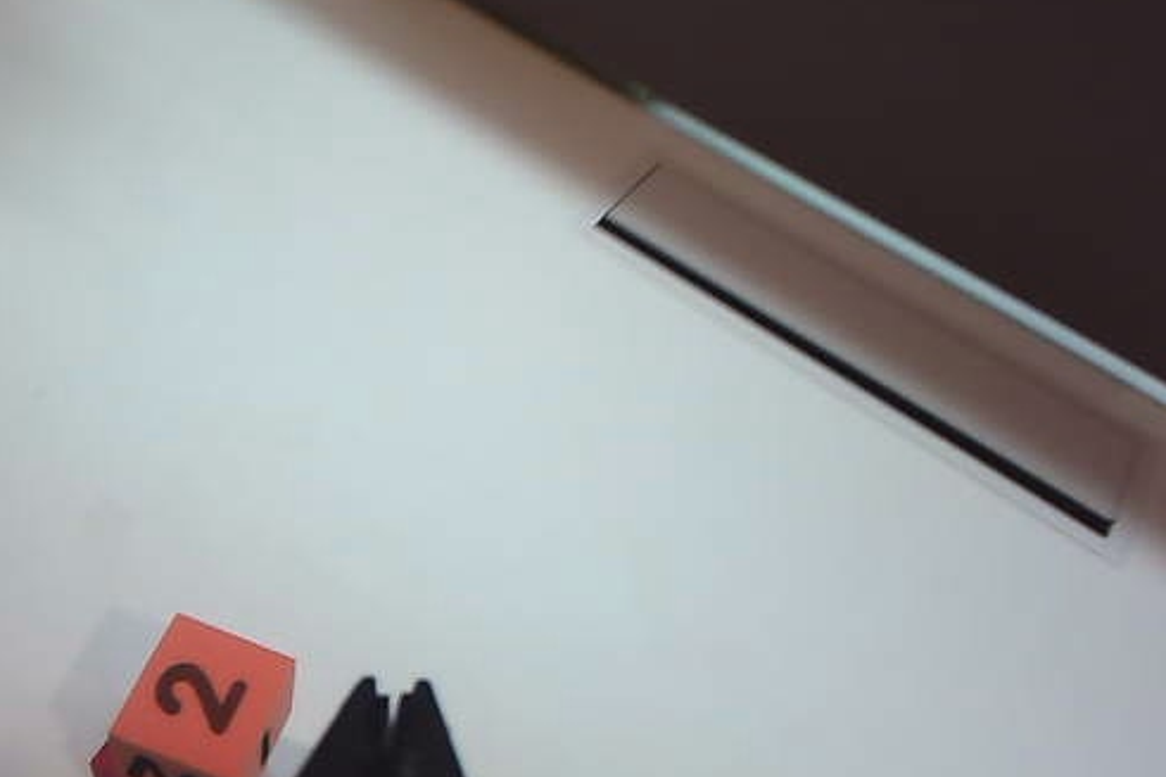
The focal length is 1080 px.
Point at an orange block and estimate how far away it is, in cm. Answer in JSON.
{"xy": [203, 718], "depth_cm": 39.4}
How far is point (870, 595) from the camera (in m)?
0.591
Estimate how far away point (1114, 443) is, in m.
0.695
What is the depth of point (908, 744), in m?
0.538
